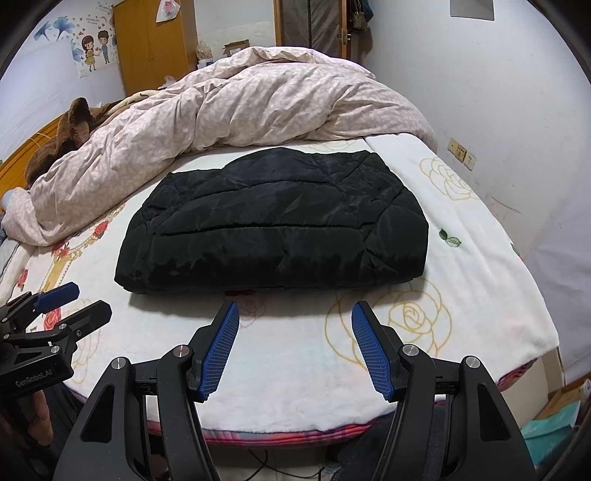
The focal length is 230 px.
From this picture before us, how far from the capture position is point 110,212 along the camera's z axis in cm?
52.7

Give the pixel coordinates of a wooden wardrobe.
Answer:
(148,40)

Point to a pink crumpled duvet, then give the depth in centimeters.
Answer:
[228,111], 56.7 centimeters

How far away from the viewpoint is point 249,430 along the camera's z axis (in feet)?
0.710

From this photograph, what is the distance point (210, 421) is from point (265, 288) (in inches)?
8.01

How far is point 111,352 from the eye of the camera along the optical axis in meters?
0.268

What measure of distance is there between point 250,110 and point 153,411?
0.734 m

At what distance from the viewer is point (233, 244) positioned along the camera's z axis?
26.9 centimetres

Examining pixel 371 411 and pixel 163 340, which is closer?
pixel 371 411

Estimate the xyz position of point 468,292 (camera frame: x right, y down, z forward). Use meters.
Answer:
(0.281, 0.071, 0.283)

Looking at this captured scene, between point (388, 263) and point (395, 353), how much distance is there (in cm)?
21.5

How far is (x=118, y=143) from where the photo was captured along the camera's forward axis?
47.3 cm

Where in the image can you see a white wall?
(498, 111)

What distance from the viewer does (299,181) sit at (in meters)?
0.319

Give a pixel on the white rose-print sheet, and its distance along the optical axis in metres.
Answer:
[406,314], 0.290 metres

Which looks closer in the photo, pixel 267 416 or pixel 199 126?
pixel 267 416

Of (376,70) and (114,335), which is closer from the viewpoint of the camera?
(114,335)

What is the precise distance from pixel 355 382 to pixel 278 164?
13.19 inches

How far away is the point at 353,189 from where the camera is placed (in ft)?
1.051

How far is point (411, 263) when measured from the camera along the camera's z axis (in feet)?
0.896

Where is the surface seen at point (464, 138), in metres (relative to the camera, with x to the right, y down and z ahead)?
(0.994, -0.643, 0.933)
